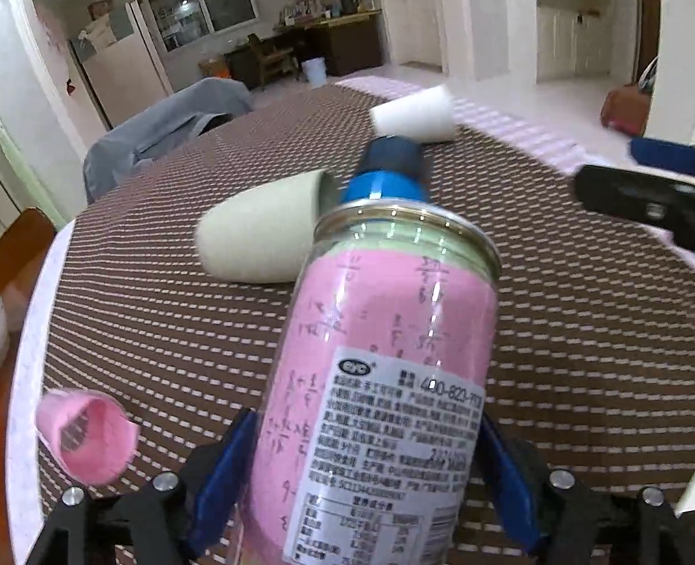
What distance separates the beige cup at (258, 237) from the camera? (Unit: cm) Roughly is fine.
Roughly 23 centimeters
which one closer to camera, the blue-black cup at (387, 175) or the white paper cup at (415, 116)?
The blue-black cup
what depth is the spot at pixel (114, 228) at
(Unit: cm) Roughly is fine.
Roughly 44 centimeters
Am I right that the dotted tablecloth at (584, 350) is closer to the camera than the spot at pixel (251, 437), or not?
Nope
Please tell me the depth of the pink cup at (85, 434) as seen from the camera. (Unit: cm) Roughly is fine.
Roughly 20 centimeters
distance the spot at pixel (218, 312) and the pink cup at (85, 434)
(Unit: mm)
Roughly 155 millimeters
